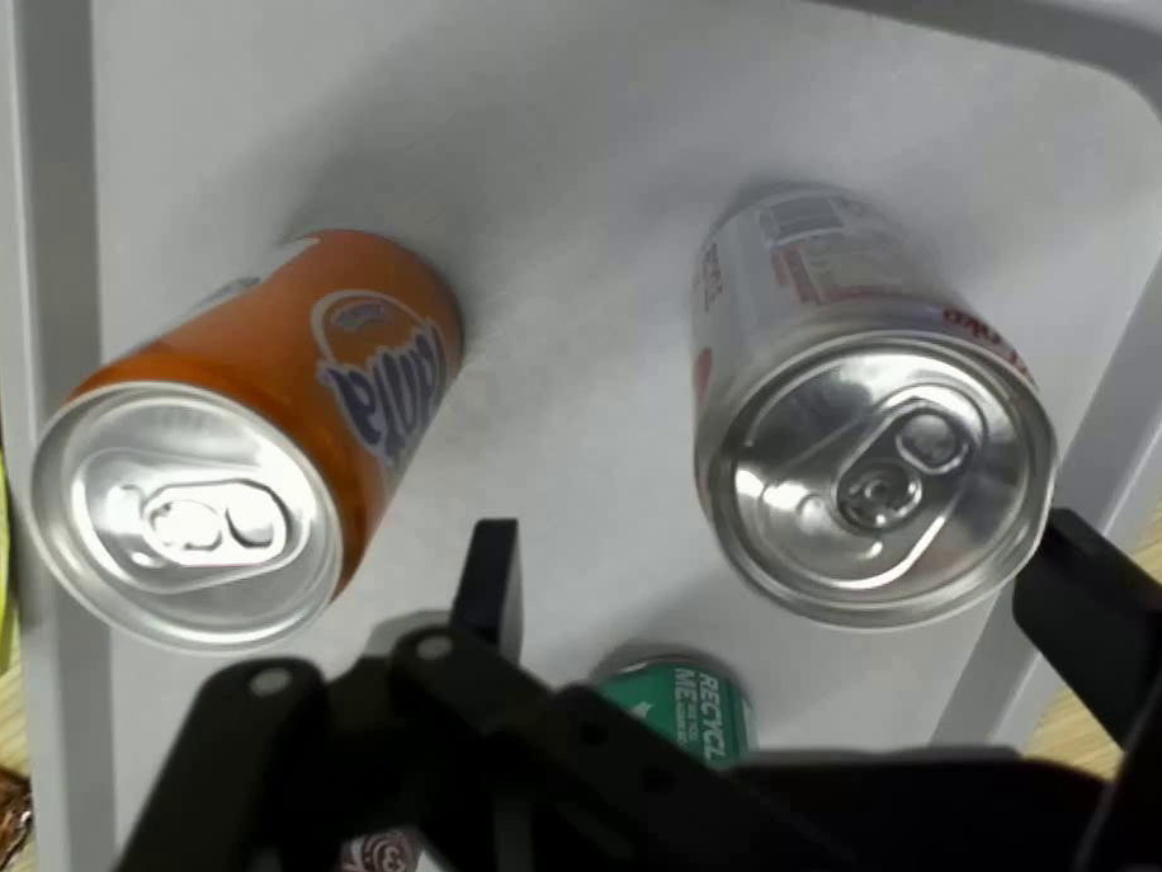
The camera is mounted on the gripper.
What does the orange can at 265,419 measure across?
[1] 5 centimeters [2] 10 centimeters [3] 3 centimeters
[1] 5 centimeters
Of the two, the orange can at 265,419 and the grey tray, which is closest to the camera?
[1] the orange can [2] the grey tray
[1] the orange can
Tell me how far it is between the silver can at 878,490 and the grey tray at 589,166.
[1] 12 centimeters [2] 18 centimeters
[1] 12 centimeters
